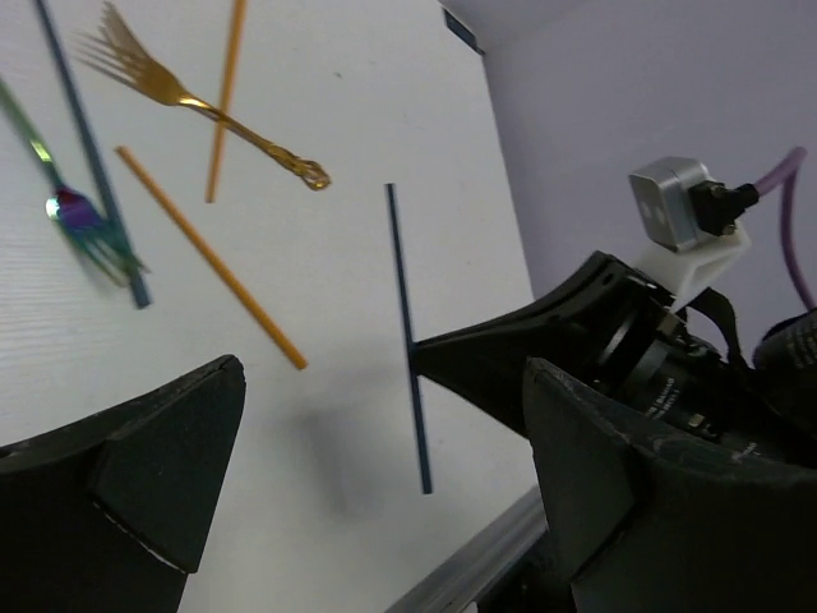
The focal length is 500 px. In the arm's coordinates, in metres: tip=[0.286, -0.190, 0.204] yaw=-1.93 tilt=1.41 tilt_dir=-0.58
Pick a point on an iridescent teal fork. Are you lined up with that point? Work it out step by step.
Iridescent teal fork: pixel (83, 219)
Where the gripper would land if lowered straight down: (87, 431)
Offset right in the image ≈ -0.031 m
Offset up in the image ≈ 0.109 m
Image right, in the arm's axes = (cos(yaw), sin(yaw)) = (cos(-1.93), sin(-1.93)) = (-0.352, -0.936)
Image up, in the arm's axes = (-sin(yaw), cos(yaw)) = (0.936, -0.352)
Move = offset right * image right + offset up * image up = -0.031 * (-0.352, -0.936) + 0.109 * (0.936, -0.352) = (0.113, -0.009) m
Target = tip + move = (0.286, -0.190) + (0.113, -0.009) = (0.399, -0.199) m
Length of the move = sqrt(0.113^2 + (-0.009)^2) = 0.113 m
Lined up (within 0.02 m)? 0.113 >= 0.02, so no
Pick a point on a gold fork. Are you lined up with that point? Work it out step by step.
Gold fork: pixel (192, 100)
Where the gripper would land if lowered straight down: (87, 431)
Offset right in the image ≈ 0.009 m
Offset up in the image ≈ 0.228 m
Image right, in the arm's axes = (cos(yaw), sin(yaw)) = (cos(-1.93), sin(-1.93)) = (-0.352, -0.936)
Image up, in the arm's axes = (-sin(yaw), cos(yaw)) = (0.936, -0.352)
Move = offset right * image right + offset up * image up = 0.009 * (-0.352, -0.936) + 0.228 * (0.936, -0.352) = (0.210, -0.089) m
Target = tip + move = (0.286, -0.190) + (0.210, -0.089) = (0.496, -0.279) m
Length of the move = sqrt(0.210^2 + (-0.089)^2) = 0.228 m
Lined up (within 0.02 m)? 0.228 >= 0.02, so no
